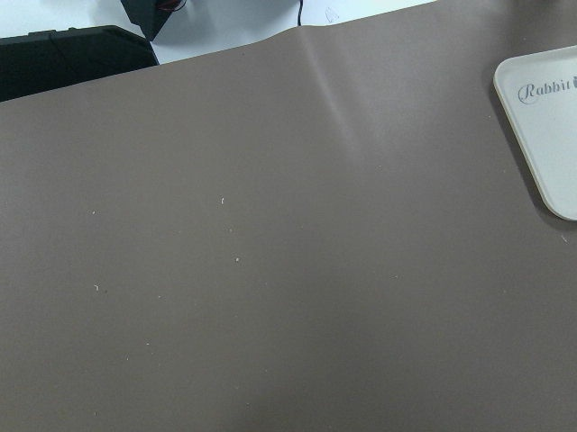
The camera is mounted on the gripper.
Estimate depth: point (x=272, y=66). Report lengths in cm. ~53.7 centimeters
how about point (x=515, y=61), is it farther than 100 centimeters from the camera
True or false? false
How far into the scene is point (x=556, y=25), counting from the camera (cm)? ~56.0 centimeters
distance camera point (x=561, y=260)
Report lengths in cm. ~46.9 centimeters
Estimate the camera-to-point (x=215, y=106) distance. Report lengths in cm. ~52.0 centimeters
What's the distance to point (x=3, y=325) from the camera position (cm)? ~44.3 centimeters
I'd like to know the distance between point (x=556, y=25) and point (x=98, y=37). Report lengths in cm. ~59.2 centimeters
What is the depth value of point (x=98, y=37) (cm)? ~50.1 centimeters
